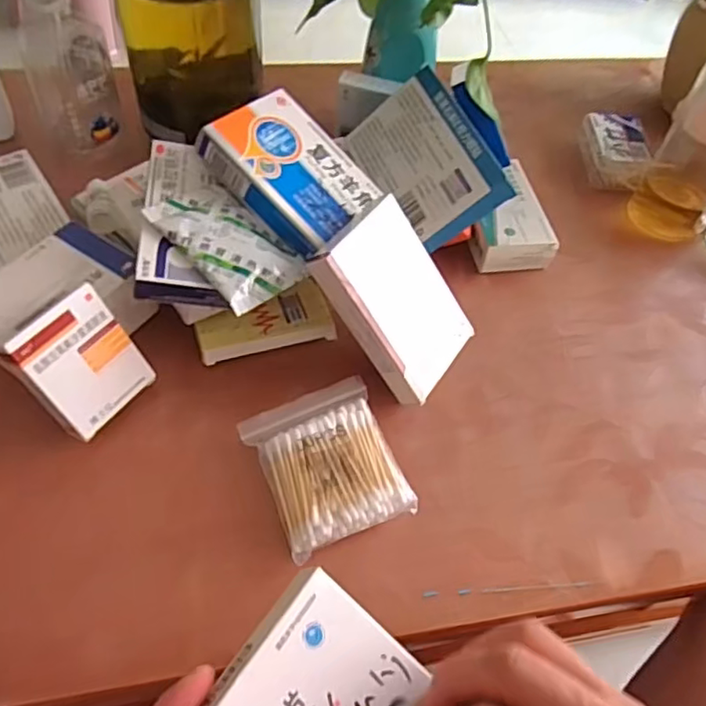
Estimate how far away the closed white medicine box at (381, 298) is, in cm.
42.1
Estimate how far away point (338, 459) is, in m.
0.379
